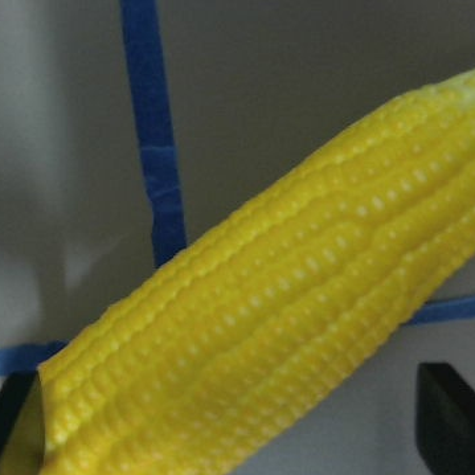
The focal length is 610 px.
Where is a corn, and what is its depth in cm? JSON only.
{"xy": [259, 318], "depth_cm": 13.9}
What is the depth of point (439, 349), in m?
0.19
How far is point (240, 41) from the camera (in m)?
0.17
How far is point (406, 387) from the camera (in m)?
0.20
